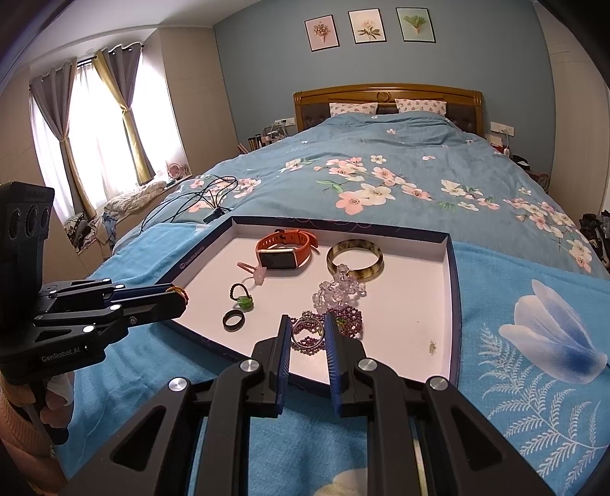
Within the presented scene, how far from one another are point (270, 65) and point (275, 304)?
269.5cm

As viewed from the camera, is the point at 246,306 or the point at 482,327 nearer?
the point at 482,327

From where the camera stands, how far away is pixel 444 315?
0.178 meters

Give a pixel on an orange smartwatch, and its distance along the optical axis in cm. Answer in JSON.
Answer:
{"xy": [284, 253], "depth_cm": 25.0}

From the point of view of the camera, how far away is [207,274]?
0.282 meters

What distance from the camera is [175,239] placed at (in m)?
0.385

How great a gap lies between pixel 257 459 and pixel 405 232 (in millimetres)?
253

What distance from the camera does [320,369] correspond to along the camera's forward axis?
164 millimetres

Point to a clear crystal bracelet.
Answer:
[337,292]

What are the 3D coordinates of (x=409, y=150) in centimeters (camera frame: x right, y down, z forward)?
(50.4, -56.0, 97.3)

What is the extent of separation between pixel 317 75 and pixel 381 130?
1080mm

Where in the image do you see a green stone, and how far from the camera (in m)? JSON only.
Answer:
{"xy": [246, 303], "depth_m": 0.221}

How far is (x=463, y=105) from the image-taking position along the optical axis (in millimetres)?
1270

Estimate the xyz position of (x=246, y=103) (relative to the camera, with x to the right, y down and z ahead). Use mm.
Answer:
(-711, -1891, 2222)

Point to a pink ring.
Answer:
[251,270]

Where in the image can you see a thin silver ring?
(305, 329)

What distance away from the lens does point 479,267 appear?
207 mm

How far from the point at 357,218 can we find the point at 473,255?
26.8 centimetres

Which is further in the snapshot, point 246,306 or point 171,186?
point 171,186

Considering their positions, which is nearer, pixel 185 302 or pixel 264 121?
pixel 185 302

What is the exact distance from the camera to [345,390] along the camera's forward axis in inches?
2.82

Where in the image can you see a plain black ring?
(233, 319)

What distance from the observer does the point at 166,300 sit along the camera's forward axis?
0.134 meters
